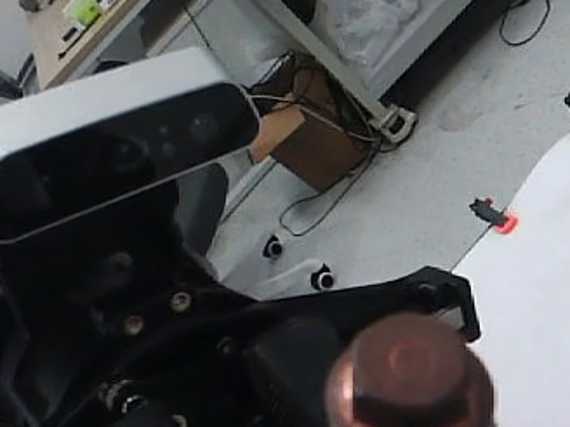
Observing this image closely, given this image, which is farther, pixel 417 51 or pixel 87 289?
pixel 417 51

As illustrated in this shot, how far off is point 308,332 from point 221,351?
0.080 feet

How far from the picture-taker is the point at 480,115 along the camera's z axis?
7.937 ft

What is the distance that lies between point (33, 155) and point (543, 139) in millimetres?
2085

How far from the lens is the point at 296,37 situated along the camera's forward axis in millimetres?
2609

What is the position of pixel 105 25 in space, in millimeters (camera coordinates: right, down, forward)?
(-604, -642, 3017)

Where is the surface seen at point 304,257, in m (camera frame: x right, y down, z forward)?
(0.062, 0.137, 2.639)

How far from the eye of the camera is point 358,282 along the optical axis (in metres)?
2.337

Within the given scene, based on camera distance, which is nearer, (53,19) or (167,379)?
(167,379)

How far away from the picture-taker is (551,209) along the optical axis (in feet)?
2.247

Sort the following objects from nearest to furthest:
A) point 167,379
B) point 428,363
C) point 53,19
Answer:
point 428,363 < point 167,379 < point 53,19

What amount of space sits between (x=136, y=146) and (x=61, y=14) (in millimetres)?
3547

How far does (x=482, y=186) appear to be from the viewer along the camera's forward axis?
2.193m

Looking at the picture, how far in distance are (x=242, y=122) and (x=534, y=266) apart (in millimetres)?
512

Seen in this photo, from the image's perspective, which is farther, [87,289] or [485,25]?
[485,25]

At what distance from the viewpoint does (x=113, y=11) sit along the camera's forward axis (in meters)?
3.009

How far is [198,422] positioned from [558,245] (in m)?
0.518

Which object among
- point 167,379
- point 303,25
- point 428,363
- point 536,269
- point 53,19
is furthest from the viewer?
point 53,19

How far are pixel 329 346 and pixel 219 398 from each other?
0.100 feet

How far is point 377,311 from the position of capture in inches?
7.30

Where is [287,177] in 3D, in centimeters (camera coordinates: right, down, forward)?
(1.0, -12.9, 310.4)

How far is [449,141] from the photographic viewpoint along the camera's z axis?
2.452m

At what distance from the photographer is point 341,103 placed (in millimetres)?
2801
